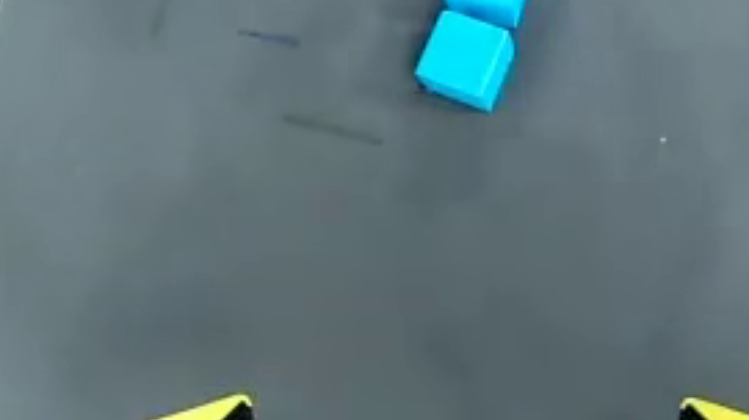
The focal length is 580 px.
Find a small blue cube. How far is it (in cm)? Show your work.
Position in the image: (465, 64)
Edges: (425, 44), (507, 77)
Size in pixels = sqrt((507 - 425)^2 + (77 - 44)^2) = 88 px
Real size ≈ 3.6 cm
Depth = focal length * real size / size in pixels = 580 * 3.6 / 88 = 23.7 cm
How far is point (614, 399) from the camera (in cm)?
24.1
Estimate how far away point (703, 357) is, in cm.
23.6
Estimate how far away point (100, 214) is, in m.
0.29
